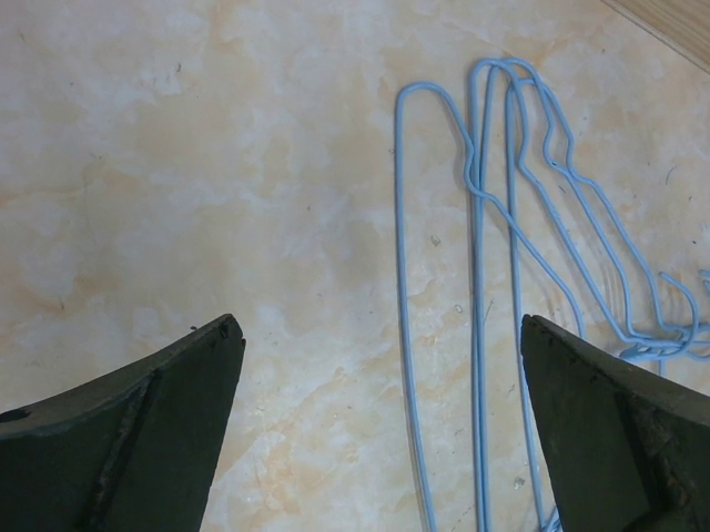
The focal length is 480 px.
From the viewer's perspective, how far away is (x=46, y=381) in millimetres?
247

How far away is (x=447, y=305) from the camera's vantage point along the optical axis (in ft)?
1.003

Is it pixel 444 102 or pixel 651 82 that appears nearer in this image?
pixel 444 102

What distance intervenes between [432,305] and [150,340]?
6.47 inches

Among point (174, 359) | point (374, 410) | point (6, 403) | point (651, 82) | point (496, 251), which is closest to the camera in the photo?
point (174, 359)

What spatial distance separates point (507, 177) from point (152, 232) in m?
0.222

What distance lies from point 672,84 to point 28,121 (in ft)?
1.414

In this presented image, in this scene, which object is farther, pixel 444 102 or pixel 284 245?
pixel 444 102

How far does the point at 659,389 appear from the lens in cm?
8.6

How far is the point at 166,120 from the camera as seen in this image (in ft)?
0.861

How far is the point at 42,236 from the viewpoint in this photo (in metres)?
0.247

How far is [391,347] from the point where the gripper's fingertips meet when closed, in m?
0.151

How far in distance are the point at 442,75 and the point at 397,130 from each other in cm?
4.9

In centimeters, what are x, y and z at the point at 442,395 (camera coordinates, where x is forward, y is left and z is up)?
(30.5, -5.6, -8.3)

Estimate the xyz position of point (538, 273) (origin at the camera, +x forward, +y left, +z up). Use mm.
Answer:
(324, -127, -5)

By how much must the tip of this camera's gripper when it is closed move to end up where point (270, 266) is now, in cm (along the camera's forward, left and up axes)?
(12.8, 5.6, 1.9)

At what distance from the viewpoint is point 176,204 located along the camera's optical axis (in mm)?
264

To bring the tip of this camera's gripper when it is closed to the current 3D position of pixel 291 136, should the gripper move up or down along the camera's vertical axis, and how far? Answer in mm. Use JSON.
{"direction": "up", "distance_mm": 94}

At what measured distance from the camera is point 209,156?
0.880ft

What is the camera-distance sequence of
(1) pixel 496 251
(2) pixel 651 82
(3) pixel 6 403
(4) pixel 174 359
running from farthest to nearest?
1. (2) pixel 651 82
2. (1) pixel 496 251
3. (3) pixel 6 403
4. (4) pixel 174 359

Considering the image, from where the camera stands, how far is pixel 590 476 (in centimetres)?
9.8

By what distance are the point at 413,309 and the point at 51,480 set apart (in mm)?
246

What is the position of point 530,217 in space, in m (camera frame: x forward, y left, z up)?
(0.322, -0.121, 0.033)

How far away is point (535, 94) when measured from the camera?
0.322 m

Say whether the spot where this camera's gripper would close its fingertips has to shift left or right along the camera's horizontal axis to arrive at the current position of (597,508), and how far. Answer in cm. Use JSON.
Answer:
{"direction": "right", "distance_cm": 4.2}
